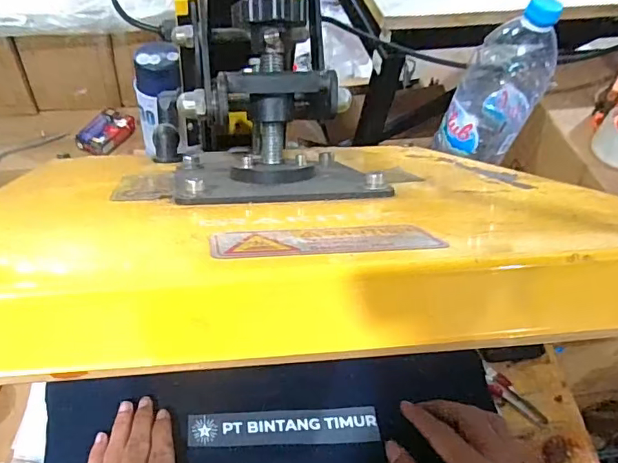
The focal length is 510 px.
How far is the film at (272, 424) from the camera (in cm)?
44.2
